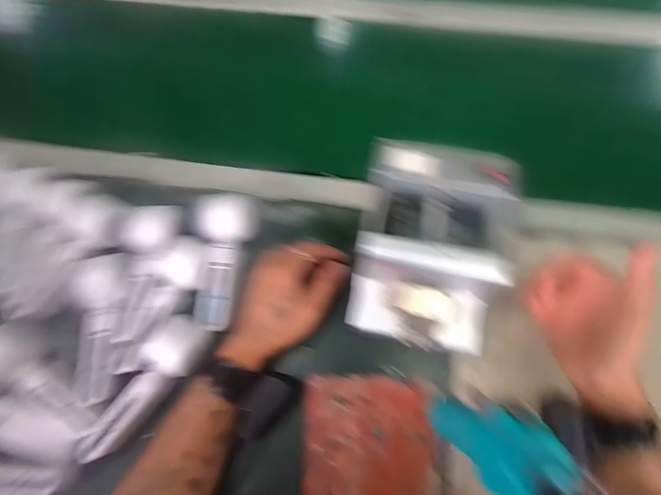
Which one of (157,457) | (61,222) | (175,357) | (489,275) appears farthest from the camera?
(61,222)

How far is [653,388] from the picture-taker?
604 mm

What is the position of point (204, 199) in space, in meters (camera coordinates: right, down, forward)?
(-0.151, -0.057, 0.449)

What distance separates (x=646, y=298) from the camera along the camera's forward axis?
0.307 metres

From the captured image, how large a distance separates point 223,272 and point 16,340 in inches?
9.66

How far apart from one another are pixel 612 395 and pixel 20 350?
61.4cm

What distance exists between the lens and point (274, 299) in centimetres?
40.6

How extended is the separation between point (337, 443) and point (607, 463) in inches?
9.75

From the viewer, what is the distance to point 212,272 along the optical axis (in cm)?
44.5

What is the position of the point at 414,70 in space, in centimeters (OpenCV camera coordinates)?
(13.1, -27.8, 58.7)

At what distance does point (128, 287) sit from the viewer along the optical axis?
440 mm

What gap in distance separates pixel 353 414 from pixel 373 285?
13.6cm

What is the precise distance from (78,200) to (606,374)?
0.611m

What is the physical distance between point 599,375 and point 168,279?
46.3 cm

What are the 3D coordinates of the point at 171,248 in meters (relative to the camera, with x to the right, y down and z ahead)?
(-0.194, 0.002, 0.454)

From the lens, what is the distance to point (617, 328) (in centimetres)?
32.6

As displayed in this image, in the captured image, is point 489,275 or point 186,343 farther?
point 186,343

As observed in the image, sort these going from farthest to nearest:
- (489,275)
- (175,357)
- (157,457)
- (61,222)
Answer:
(61,222), (175,357), (157,457), (489,275)

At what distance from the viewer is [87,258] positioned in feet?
1.480

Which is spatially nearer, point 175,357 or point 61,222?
point 175,357

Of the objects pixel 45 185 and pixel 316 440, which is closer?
pixel 316 440

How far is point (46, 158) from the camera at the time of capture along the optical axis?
48.9 centimetres

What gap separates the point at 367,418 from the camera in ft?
1.263
